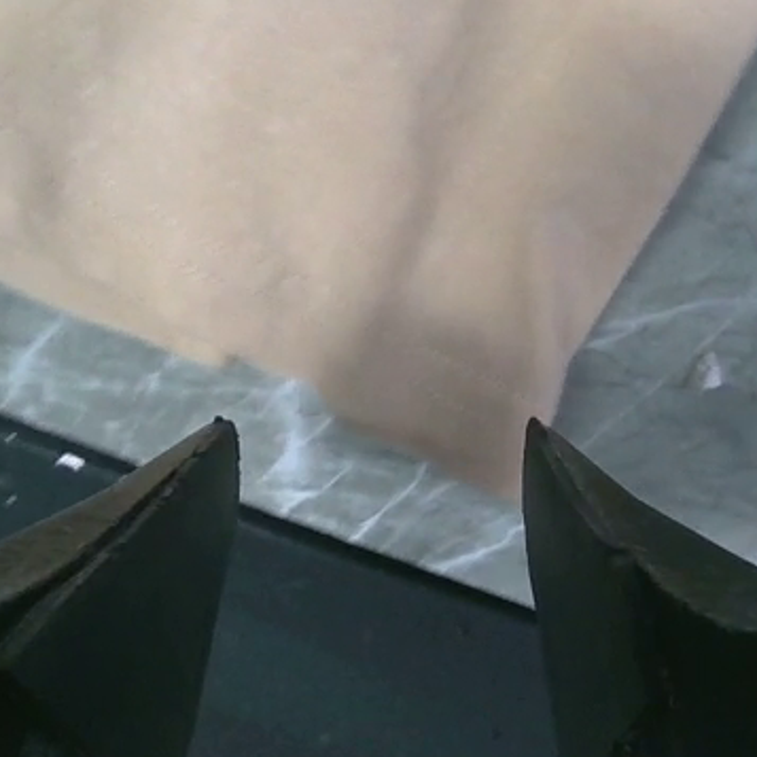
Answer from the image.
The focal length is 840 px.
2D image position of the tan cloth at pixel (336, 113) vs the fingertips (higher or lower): higher
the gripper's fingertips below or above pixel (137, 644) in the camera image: above
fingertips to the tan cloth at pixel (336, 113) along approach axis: 5 cm
